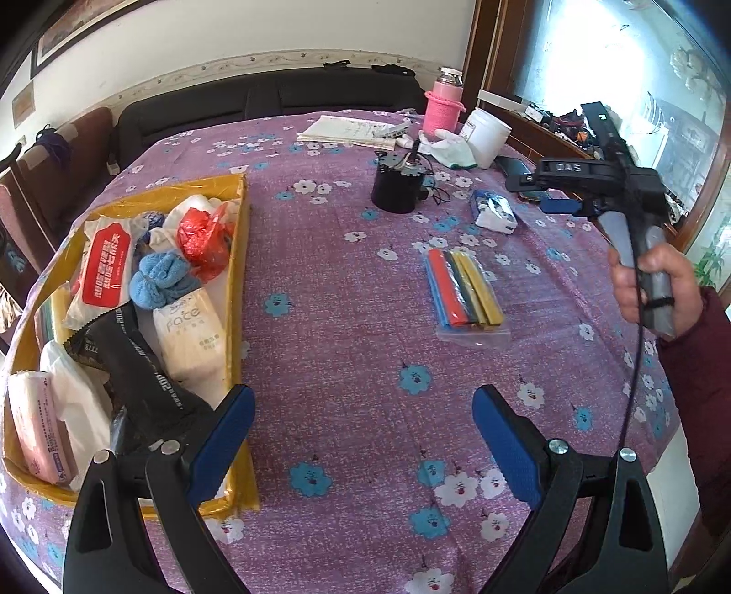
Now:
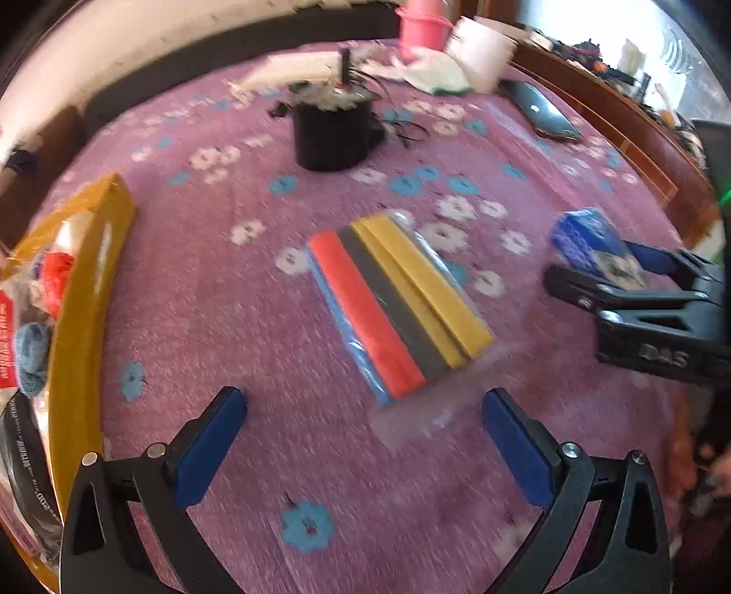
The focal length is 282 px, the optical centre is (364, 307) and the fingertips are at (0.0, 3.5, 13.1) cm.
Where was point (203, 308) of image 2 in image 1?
[335, 269]
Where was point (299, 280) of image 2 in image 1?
[393, 263]
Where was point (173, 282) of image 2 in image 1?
[306, 254]
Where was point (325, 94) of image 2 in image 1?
[401, 165]
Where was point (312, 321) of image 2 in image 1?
[404, 281]
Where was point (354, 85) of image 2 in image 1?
[416, 161]
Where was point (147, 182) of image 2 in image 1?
[253, 192]
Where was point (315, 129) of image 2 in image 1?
[394, 185]
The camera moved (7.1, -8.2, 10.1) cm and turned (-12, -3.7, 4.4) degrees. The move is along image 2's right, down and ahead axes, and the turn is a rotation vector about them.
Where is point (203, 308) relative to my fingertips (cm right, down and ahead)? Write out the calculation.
Match in image 1: (335, 269)
Lens distortion: too large to triangulate
Depth ≈ 13.2 cm
Right of the camera ≈ -8.5 cm
Down from the camera ≈ 0.0 cm
Offset = (right, down, depth) - fingertips = (-8.5, 0.0, 13.2) - (0.0, 3.5, 13.1) = (-8.5, -3.5, 0.1) cm
Between the fingers? no
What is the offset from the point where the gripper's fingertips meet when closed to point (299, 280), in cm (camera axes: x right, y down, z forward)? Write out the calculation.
Match in image 1: (393, 263)
Lens distortion: small
Without the rotation = (393, 263) rotated by (12, 3.7, -4.4) degrees = (408, 196)
Parallax in x = 408 - 299 = 109 px
Pixels from centre = 408 - 364 = 44 px
Depth = (focal length · move right - pixels from centre · move ahead) / parallax = (282 · 7.1 - 44 · 10.1) / 109 = (2002.2 - 444.4) / 109 = 1557.8 / 109 = 14.3 cm
Right of the camera = (x - centre x) · depth / focal length = (299 - 364) · 14.3 / 282 = -3.3 cm
Down from the camera = (y - centre y) · depth / focal length = (280 - 307) · 14.3 / 282 = -1.4 cm
Offset = (right, down, depth) - fingertips = (-3.3, -1.4, 14.3) - (0.0, 3.5, 13.1) = (-3.3, -4.9, 1.2) cm
Between the fingers? no
